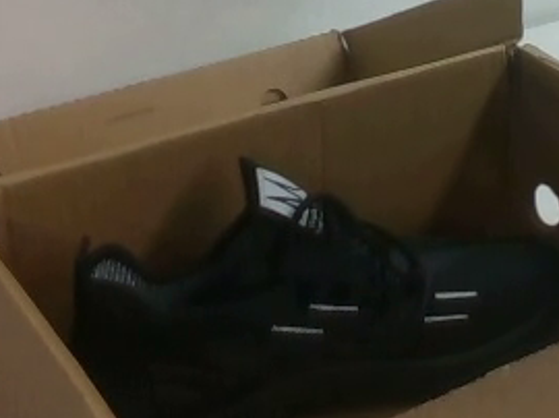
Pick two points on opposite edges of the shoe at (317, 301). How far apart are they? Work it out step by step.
True size: about 12.5 cm
Edge pixels: (271, 172), (354, 405)
Size in the image = sqrt((354 - 271)^2 + (405 - 172)^2) = 247 px
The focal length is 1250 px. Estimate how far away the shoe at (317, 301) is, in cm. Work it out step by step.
Distance from the camera = focal length * true size / size in the image = 1250 * 12.5 / 247 = 63.3 cm
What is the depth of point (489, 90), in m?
0.716
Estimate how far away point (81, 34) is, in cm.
82.1
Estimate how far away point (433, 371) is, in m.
0.617
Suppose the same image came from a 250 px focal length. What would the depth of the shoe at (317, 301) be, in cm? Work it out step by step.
Distance from the camera = focal length * true size / size in the image = 250 * 12.5 / 247 = 12.7 cm
